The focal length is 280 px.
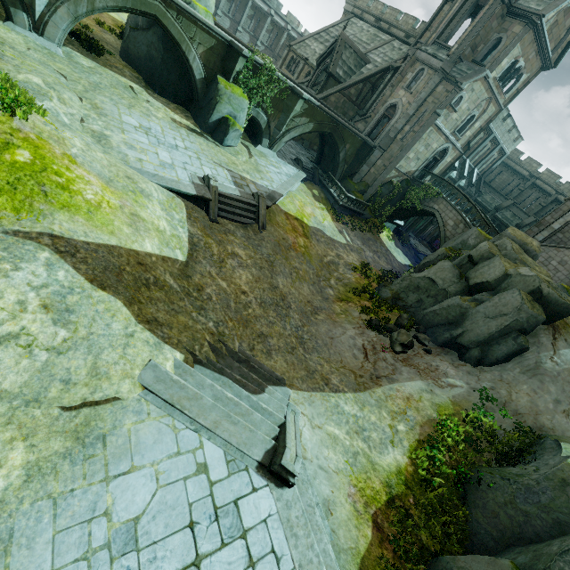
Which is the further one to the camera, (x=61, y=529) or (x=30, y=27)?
(x=30, y=27)

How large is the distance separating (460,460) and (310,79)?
3564 cm

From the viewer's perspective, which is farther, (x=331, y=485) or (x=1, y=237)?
(x=331, y=485)

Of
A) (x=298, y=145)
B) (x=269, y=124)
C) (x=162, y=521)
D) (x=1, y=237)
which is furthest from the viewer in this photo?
(x=298, y=145)

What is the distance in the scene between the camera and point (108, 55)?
17.8 m

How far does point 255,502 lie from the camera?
6023 millimetres

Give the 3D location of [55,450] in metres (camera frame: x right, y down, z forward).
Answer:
(-3.92, 2.82, 4.87)

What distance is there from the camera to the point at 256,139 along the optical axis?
76.1 feet

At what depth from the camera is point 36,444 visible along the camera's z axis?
477 centimetres

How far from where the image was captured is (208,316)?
9664mm

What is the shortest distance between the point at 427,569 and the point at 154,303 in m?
9.91

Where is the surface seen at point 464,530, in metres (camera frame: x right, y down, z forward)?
(5.25, 7.18, 8.34)

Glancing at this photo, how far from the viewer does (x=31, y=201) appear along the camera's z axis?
6.77 metres

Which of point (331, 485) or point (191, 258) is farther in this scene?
point (191, 258)

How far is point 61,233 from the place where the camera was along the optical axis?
22.4 feet

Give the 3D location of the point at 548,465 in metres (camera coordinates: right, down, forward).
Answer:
(8.33, 5.71, 9.02)

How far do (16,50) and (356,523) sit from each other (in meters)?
21.8

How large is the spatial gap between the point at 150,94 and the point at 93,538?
21.1 metres

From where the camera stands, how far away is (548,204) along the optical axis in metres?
37.6

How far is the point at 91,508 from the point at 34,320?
354 cm

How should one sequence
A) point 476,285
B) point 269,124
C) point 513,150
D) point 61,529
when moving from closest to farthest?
point 61,529
point 476,285
point 269,124
point 513,150

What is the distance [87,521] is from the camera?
4.53m

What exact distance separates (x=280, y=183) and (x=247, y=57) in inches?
305
